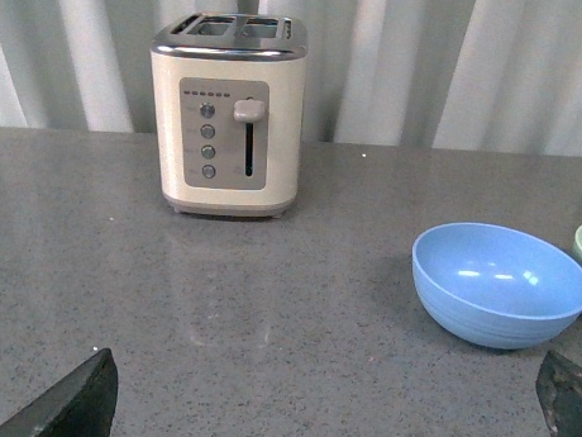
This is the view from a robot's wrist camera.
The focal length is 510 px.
[request] Should you shift left or right to be lined up with the blue bowl at [502, 283]?
[reply] right
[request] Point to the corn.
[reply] Not found.
